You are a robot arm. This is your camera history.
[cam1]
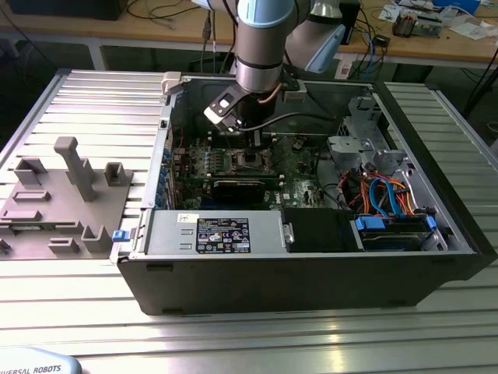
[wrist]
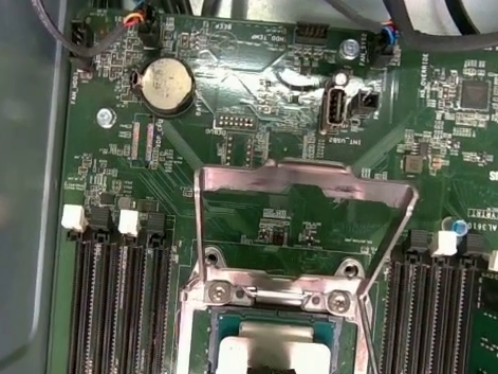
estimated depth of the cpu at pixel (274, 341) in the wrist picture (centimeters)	16
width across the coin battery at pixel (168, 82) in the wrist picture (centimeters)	2
